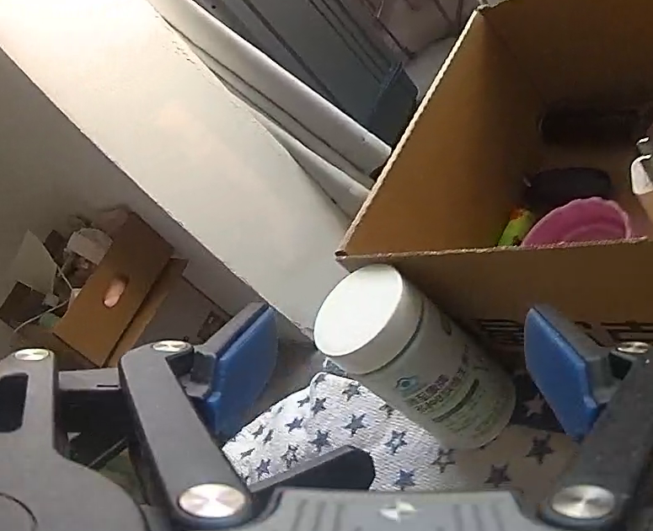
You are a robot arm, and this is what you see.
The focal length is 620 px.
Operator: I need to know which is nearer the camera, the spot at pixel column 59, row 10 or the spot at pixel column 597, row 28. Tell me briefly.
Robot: Going with the spot at pixel column 597, row 28.
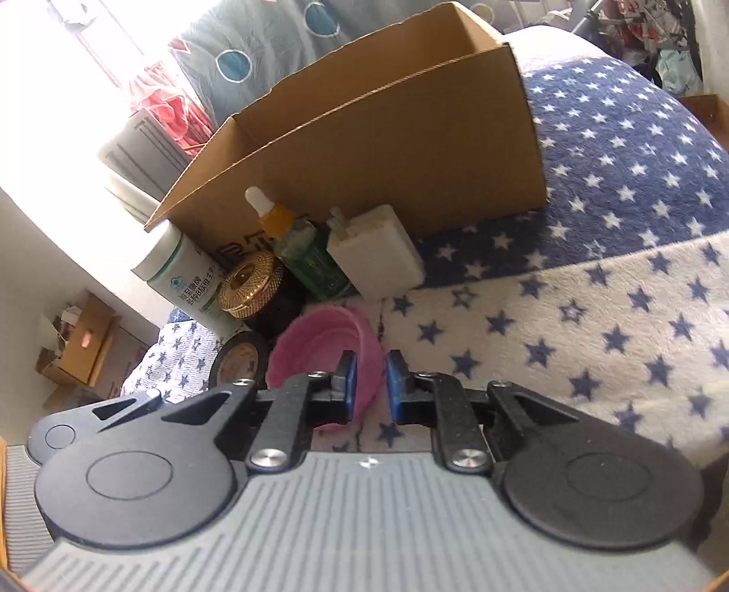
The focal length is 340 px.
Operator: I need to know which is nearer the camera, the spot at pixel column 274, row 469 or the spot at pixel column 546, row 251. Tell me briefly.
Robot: Going with the spot at pixel column 274, row 469.
